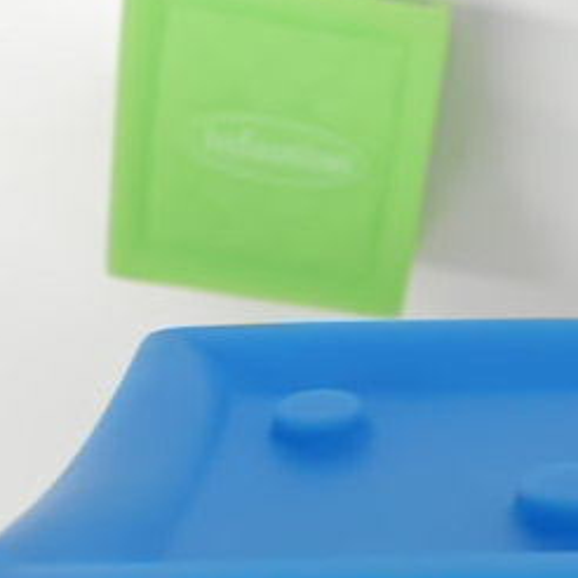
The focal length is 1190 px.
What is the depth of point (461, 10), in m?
0.249
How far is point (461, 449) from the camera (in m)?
0.089
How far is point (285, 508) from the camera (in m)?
0.079
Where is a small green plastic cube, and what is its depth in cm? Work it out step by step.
Position in the image: (278, 97)
Opposite edges: (118, 112), (427, 159)
Size in the image = sqrt((427 - 118)^2 + (159 - 112)^2) = 313 px
True size: about 5.4 cm
Distance = focal length * true size / size in the image = 1190 * 5.4 / 313 = 20.5 cm
